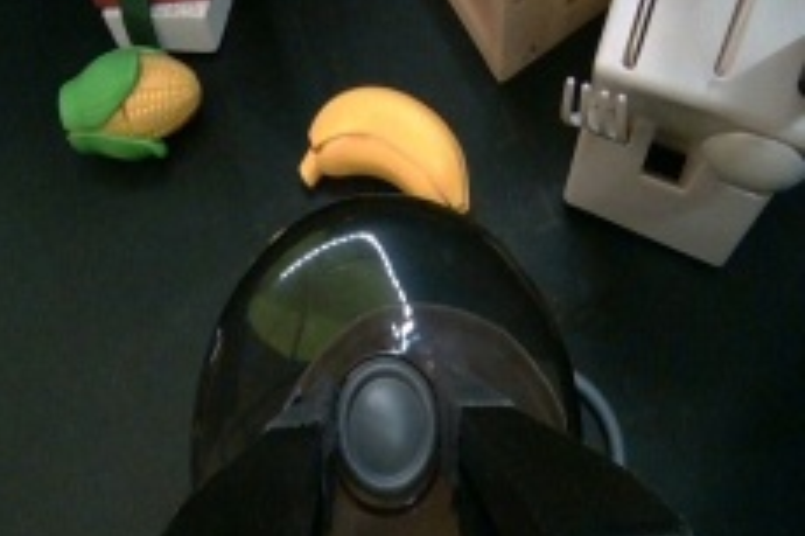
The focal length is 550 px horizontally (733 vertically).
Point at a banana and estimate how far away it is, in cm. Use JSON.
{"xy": [386, 145], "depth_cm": 30.7}
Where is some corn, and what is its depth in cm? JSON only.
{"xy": [127, 103], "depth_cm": 33.3}
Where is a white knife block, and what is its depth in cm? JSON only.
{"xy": [712, 61], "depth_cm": 20.9}
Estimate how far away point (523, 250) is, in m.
0.30
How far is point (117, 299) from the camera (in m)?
0.34
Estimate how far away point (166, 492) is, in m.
0.30
